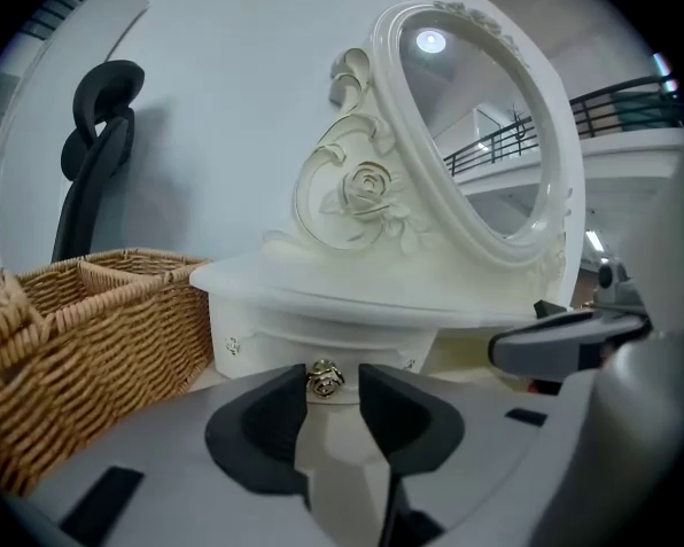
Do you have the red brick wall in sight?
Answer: No.
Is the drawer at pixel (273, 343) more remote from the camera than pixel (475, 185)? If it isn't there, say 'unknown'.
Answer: No.
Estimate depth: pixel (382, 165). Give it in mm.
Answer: 188
